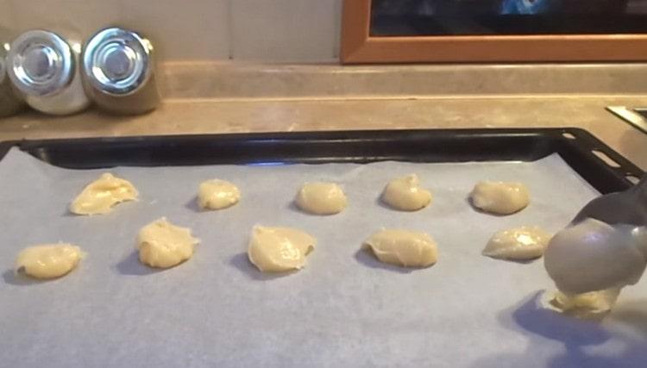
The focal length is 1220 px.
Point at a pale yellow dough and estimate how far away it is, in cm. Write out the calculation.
Pixel: (582, 303)
Endpoints: (542, 303), (615, 302)
Size in pixels = √((615 − 542)² + (303 − 302)²) = 73 px
True size ≈ 4.5 cm
Distance = focal length × true size ÷ size in pixels = 1220 × 4.5 ÷ 73 = 75.2 cm
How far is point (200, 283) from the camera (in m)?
0.783
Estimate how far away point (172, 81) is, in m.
1.028
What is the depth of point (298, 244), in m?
0.814
